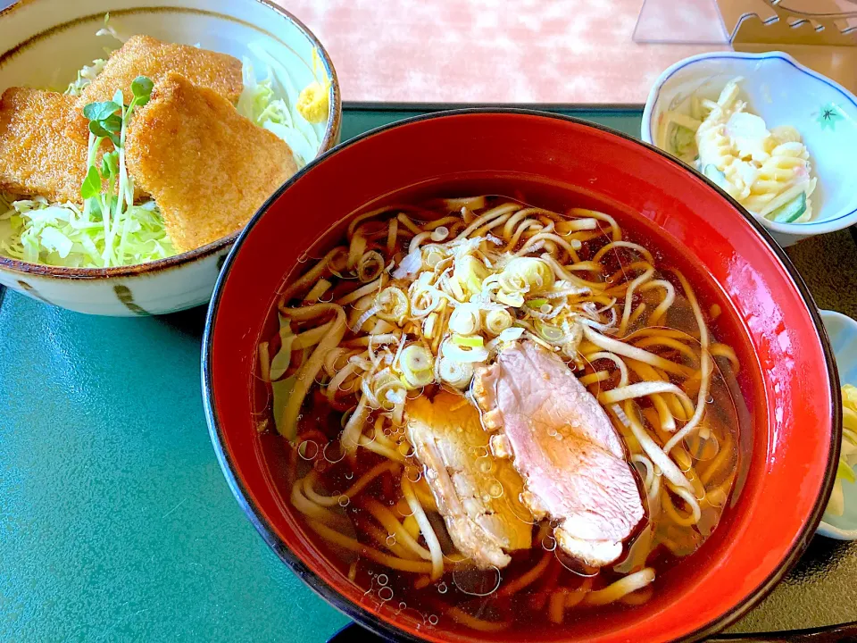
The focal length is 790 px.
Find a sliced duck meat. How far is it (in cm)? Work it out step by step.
Pixel: (561, 451)
Endpoints: (502, 351), (619, 555)
Size in pixels = √((619 − 502)² + (555 − 351)²) = 235 px
Real size ≈ 6.9 cm
Distance = focal length × real size / size in pixels = 790 × 6.9 / 235 = 23.2 cm
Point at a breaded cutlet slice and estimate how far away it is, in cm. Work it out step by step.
Pixel: (202, 161)
Endpoints: (150, 100), (252, 214)
Size in pixels = √((252 − 150)² + (214 − 100)²) = 153 px
Real size ≈ 5.0 cm
Distance = focal length × real size / size in pixels = 790 × 5.0 / 153 = 25.8 cm
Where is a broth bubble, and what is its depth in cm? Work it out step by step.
Pixel: (477, 580)
Endpoints: (453, 580), (499, 581)
Size in pixels = √((499 − 453)² + (581 − 580)²) = 46 px
Real size ≈ 1.3 cm
Distance = focal length × real size / size in pixels = 790 × 1.3 / 46 = 22.3 cm
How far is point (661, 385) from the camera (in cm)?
24.2
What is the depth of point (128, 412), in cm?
26.2
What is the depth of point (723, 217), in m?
0.24
